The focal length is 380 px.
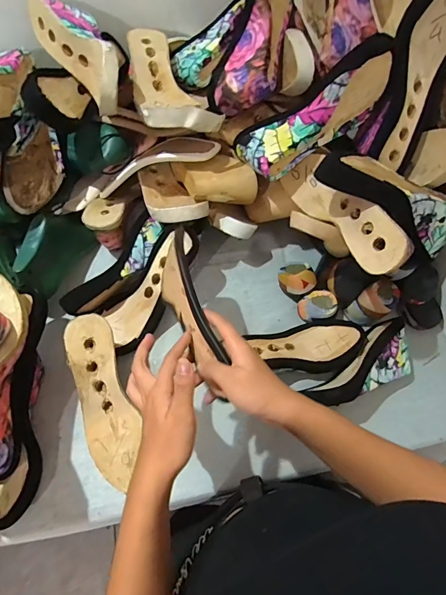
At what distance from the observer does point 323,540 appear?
1.134 ft

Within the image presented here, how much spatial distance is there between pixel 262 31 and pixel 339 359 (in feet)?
1.531

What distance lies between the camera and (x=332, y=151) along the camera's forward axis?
622 millimetres

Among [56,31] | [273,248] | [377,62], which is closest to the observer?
[377,62]

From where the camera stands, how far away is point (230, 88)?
0.536m

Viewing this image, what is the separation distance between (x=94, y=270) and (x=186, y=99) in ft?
1.014

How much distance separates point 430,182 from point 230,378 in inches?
15.16

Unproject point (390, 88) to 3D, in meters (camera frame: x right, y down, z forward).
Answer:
(0.220, -0.274, 0.503)

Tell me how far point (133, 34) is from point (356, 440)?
63.1 centimetres

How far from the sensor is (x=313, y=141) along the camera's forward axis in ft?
1.707

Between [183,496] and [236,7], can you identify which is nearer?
[183,496]

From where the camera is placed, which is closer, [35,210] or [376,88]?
[376,88]

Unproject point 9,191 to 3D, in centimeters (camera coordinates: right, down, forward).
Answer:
(-31.4, -15.6, 56.3)

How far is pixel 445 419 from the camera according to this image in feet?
1.890

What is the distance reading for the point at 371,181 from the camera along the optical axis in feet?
1.453

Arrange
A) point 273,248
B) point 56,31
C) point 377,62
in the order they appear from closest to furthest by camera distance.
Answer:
point 377,62 → point 56,31 → point 273,248

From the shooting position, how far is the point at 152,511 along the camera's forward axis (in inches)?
12.46

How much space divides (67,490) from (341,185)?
20.63 inches

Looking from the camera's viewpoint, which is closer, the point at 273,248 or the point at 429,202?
the point at 429,202

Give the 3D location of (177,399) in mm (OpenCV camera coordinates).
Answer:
(-40, 90, 341)

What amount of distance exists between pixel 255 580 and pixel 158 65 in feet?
2.117

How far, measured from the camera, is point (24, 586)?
3.682 feet

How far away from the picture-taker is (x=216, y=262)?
0.671m
